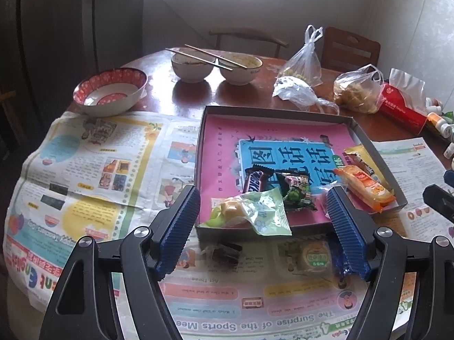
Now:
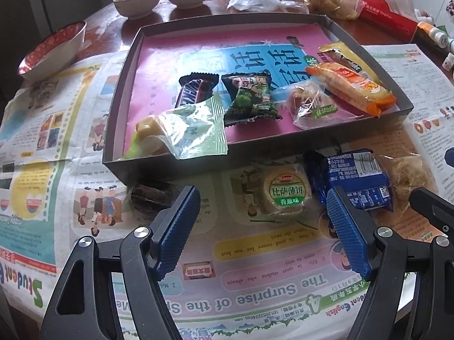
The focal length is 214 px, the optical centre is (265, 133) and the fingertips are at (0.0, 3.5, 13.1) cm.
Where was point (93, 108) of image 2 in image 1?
[161, 169]
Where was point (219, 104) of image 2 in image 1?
[278, 196]
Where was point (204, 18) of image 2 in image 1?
[258, 110]
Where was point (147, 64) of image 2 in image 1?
[211, 143]
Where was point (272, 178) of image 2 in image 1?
[308, 249]
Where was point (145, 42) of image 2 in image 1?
[208, 120]
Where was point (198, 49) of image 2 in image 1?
[252, 138]
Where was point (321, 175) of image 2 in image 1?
[337, 248]
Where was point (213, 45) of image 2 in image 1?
[263, 136]
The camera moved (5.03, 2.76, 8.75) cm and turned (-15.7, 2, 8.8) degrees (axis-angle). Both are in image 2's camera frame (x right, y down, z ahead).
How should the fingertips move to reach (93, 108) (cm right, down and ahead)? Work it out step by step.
In image 1: (161, 169)
Lens distortion: too large to triangulate
Depth by eye ≈ 19.3 cm
Right of the camera ≈ -20.6 cm
Down from the camera ≈ -2.9 cm
Offset = (right, down, depth) − fingertips = (-20.6, -2.9, 19.3) − (0.0, 3.5, 13.1) = (-20.6, -6.4, 6.2) cm
Is that point where the fingertips would close? no
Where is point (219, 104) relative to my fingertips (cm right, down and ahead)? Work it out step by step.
In image 1: (278, 196)
Lens distortion: small
Corrected for the turn = (278, 196) rotated by (15.7, -2, -8.8) degrees = (275, 134)
Parallax in x = 275 − 219 = 56 px
Pixels from centre = 275 − 265 = 10 px
Depth = (focal length × move right − pixels from centre × move ahead) ÷ parallax = (214 × 5.03 − 10 × 8.75) ÷ 56 = (1076.42 − 87.5) ÷ 56 = 988.92 ÷ 56 = 17.7 cm
Right of the camera = (x − centre x) × depth ÷ focal length = (219 − 265) × 17.7 ÷ 214 = -3.8 cm
Down from the camera = (y − centre y) × depth ÷ focal length = (104 − 133) × 17.7 ÷ 214 = -2.4 cm
Offset = (right, down, depth) − fingertips = (-3.8, -2.4, 17.7) − (0.0, 3.5, 13.1) = (-3.8, -5.9, 4.6) cm
Is that point where the fingertips would close? no
